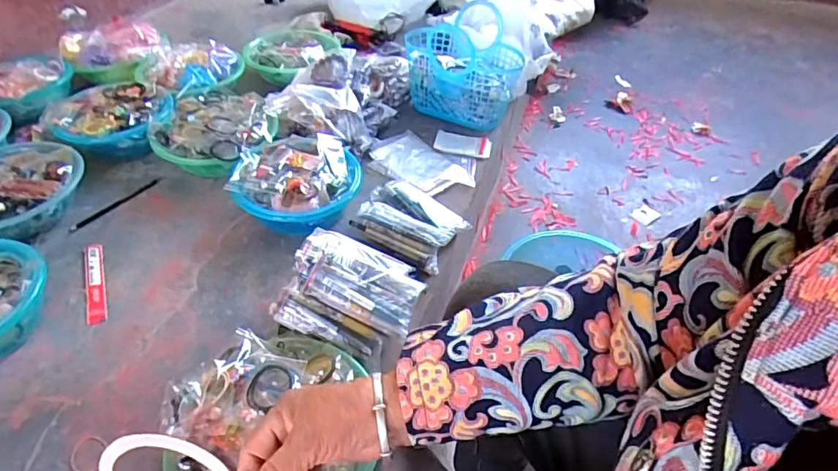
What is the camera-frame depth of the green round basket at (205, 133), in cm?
103.2
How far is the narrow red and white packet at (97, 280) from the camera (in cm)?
80.4
